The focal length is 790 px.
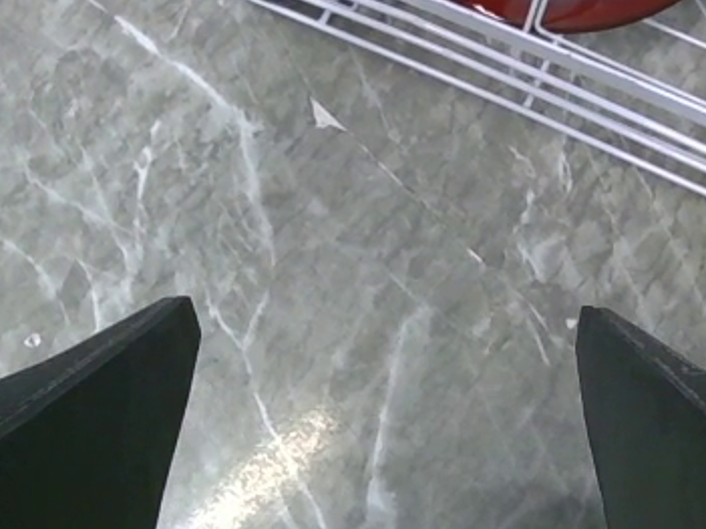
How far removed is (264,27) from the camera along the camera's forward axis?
418 mm

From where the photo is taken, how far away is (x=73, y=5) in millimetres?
428

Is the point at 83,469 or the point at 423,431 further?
the point at 423,431

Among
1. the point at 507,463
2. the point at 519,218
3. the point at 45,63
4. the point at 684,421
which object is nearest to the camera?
the point at 684,421

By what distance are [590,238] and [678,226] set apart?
0.045 metres

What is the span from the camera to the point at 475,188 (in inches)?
15.40

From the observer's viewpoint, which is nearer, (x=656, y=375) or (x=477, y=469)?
(x=656, y=375)

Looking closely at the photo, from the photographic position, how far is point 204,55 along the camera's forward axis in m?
0.416

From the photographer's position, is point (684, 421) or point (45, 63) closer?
point (684, 421)

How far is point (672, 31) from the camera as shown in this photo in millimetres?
396

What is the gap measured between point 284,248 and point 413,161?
0.078 m

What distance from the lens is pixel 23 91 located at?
1.372 ft

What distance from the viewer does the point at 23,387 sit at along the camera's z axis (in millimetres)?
103

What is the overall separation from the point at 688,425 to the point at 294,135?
33.2cm

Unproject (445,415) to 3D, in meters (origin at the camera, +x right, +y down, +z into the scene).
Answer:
(0.044, 0.070, 0.368)

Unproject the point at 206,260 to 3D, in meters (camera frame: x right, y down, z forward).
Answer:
(-0.071, -0.002, 0.392)

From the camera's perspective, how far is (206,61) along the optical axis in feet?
1.363

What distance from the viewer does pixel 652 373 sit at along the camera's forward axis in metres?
0.104

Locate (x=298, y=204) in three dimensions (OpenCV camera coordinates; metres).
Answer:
(-0.026, -0.030, 0.395)

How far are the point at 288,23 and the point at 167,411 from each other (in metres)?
0.318

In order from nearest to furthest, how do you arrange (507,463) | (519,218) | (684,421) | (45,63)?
(684,421)
(507,463)
(519,218)
(45,63)

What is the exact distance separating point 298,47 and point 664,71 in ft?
0.634

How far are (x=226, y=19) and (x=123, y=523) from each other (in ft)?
1.135
